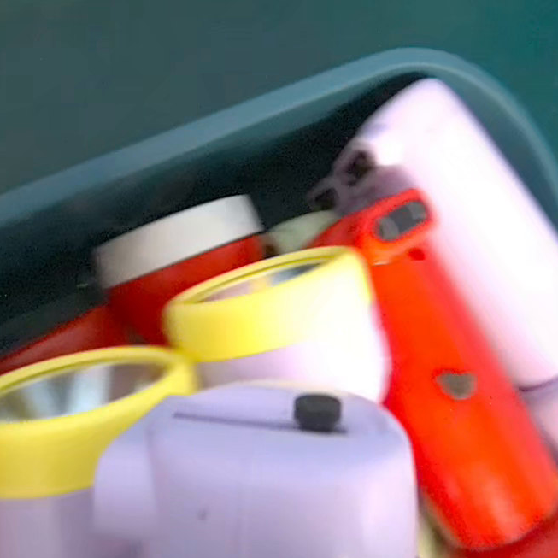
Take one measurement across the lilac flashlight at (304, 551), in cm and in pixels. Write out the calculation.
Physical span ≈ 3.4 cm
Edges: (136, 551), (416, 551)
Span in pixels = 416 - 136 = 280 px
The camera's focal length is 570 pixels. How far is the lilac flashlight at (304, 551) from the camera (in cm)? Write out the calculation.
Distance = focal length * physical span / span in pixels = 570 * 3.4 / 280 = 6.9 cm
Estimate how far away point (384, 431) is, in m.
0.07
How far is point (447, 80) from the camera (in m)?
0.17
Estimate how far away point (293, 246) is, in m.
0.17
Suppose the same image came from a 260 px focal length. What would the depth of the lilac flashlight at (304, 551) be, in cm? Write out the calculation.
Distance = focal length * physical span / span in pixels = 260 * 3.4 / 280 = 3.2 cm
